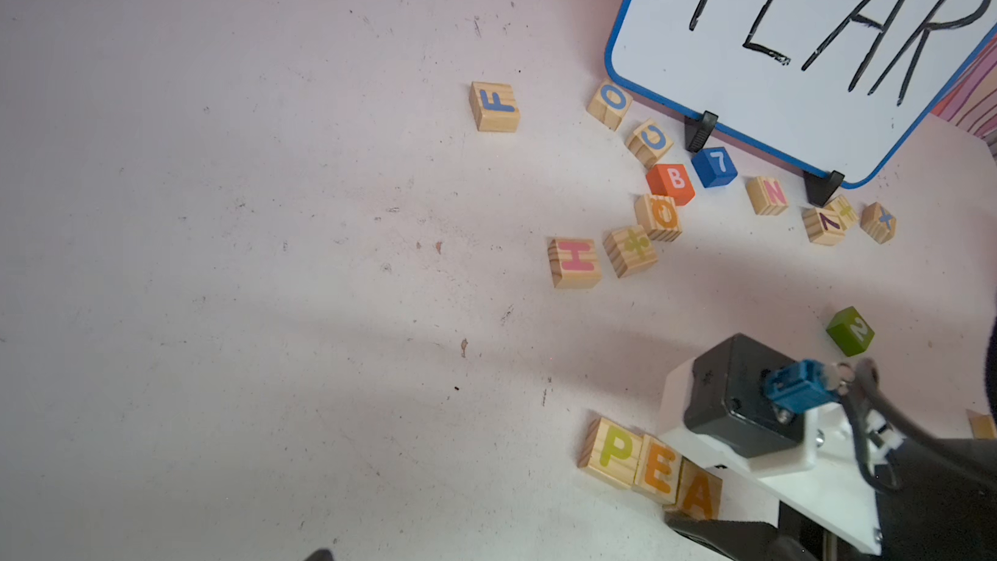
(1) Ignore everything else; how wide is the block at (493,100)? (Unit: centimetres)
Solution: 3.3 centimetres
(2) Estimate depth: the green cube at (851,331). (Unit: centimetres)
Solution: 34.7 centimetres
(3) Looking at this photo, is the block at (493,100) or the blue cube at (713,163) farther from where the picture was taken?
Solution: The blue cube
